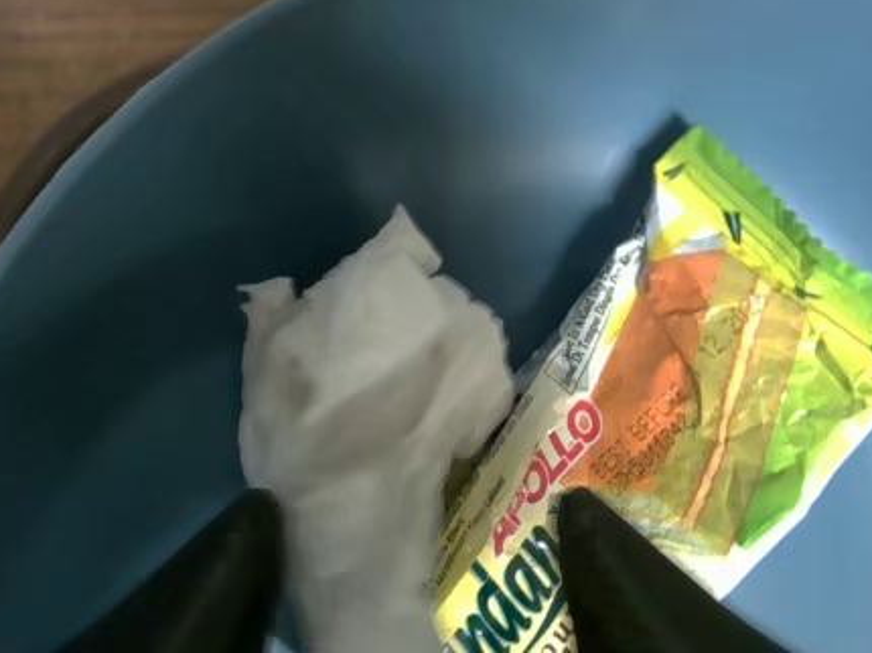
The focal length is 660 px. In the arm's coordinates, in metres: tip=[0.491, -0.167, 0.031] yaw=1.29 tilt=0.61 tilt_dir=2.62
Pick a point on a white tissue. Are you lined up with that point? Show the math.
White tissue: at (376, 372)
Going straight down, the gripper lands at: (402, 520)
Error right in the image ~ -0.004 m
Error up in the image ~ 0.022 m
Image right, in the arm's axes = (cos(yaw), sin(yaw)) = (cos(1.29), sin(1.29)) = (0.277, 0.961)
Image up, in the arm's axes = (-sin(yaw), cos(yaw)) = (-0.961, 0.277)
Move = error right * image right + error up * image up = -0.004 * (0.277, 0.961) + 0.022 * (-0.961, 0.277) = (-0.022, 0.002) m
New position = tip + move = (0.491, -0.167) + (-0.022, 0.002) = (0.469, -0.165) m
Distance to move = sqrt((-0.022)**2 + 0.002**2) = 0.022 m
Lined up (within 0.02 m)? 0.022 >= 0.02, so no
